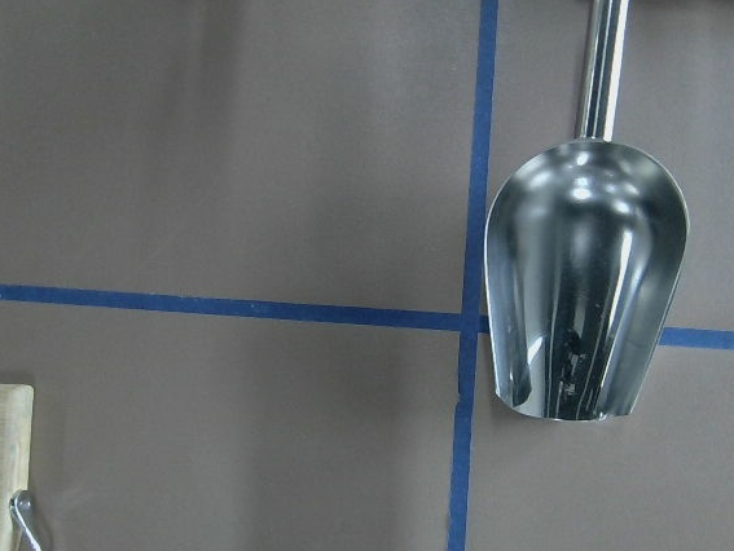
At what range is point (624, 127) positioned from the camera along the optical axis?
1.099 feet

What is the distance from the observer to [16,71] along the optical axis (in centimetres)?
38.6

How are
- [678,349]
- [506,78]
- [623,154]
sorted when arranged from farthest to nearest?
[506,78] > [678,349] > [623,154]

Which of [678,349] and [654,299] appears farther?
[678,349]

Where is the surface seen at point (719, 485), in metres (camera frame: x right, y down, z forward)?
(0.189, 0.113, 0.317)

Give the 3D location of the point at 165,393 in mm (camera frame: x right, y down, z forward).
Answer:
(-120, 71, 358)

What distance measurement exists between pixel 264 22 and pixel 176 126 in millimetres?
83

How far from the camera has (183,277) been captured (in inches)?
14.26

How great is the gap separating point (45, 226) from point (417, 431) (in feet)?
0.85

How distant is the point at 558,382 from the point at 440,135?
0.15 meters

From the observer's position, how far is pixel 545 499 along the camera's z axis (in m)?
0.33

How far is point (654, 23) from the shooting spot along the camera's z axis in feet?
1.11

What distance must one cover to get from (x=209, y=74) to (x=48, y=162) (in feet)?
0.38

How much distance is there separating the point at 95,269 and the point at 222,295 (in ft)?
0.27

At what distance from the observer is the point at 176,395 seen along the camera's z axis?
0.36 meters

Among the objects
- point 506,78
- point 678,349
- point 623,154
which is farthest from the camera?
point 506,78

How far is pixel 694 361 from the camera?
32.3cm

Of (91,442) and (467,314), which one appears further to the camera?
(91,442)

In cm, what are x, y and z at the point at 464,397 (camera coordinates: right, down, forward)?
(5.5, 6.9, 33.6)

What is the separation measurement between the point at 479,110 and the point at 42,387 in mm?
311

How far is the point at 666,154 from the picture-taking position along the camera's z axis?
331 mm

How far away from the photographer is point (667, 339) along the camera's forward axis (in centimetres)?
32.5
